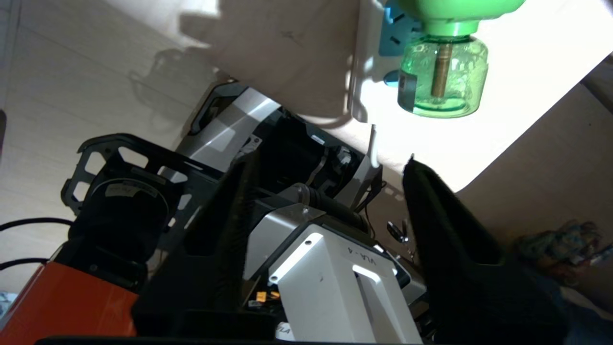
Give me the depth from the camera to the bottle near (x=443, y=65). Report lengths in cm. Close to 16.2 cm.
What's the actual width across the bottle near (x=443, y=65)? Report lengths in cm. About 4.4 cm across.
